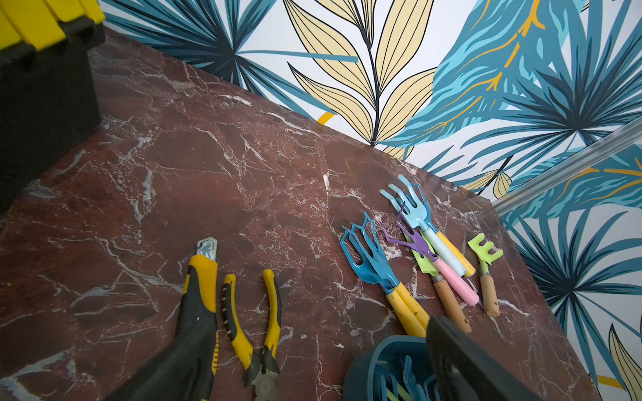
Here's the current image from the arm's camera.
1. How far into the scene is the spot at (238, 376), counting from the camera in centimetres?
21.3 centimeters
2. Camera-to-utility knife at (203, 278) range in centimetres?
22.7 centimeters
3. Tell me the distance between the camera and the spot at (190, 166). [centimetres]
30.4 centimeters
4. i need the depth for the spot at (301, 204)
[centimetres]
36.1 centimeters
5. Which is farther away in this picture, the spot at (244, 199) or the spot at (357, 104)?
The spot at (357, 104)
6. the depth at the spot at (489, 51) in centimetres?
42.2 centimeters
7. Less than 30 centimeters from the camera: is that where the spot at (536, 364) is? Answer yes or no.
No
